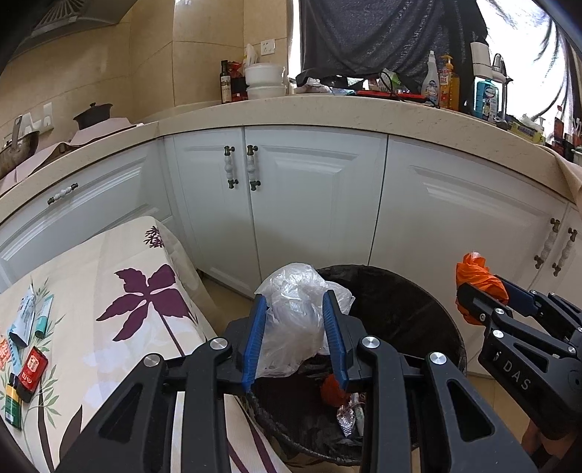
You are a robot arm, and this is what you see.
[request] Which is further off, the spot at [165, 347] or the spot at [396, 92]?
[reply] the spot at [396, 92]
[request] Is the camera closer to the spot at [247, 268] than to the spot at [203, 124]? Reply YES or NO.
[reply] NO
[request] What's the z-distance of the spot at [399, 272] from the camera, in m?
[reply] 0.484 m
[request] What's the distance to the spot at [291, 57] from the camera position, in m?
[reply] 0.856 m
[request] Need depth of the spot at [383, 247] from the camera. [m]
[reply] 0.477 m
